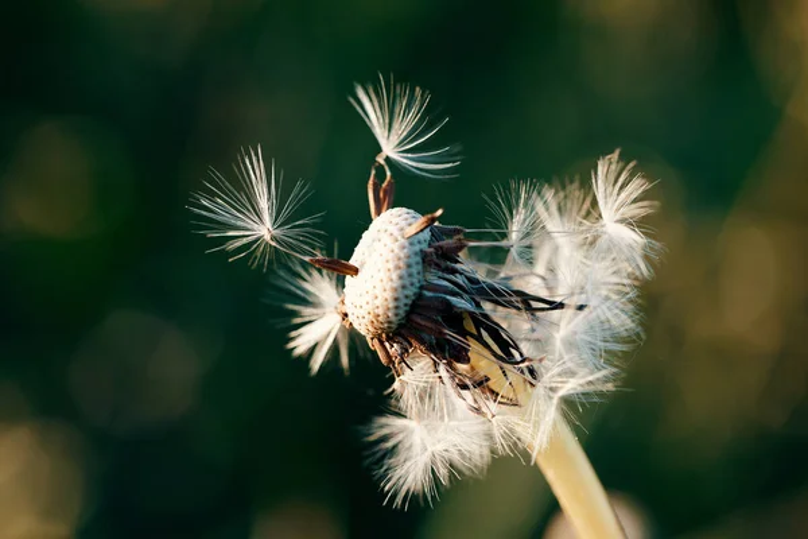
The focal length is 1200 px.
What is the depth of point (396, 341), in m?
0.079
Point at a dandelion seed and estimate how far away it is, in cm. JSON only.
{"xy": [256, 213], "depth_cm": 8.9}
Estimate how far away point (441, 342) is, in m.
0.078
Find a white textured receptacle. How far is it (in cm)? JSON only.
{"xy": [385, 272], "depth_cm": 7.6}
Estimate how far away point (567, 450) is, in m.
0.080
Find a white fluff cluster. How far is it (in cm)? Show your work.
Pixel: (558, 341)
Edges: (404, 503), (641, 177)
Size in pixels = √((641 - 404)² + (503 - 177)²) = 403 px
True size ≈ 3.0 cm
Depth = focal length × true size / size in pixels = 1200 × 3.0 / 403 = 8.9 cm
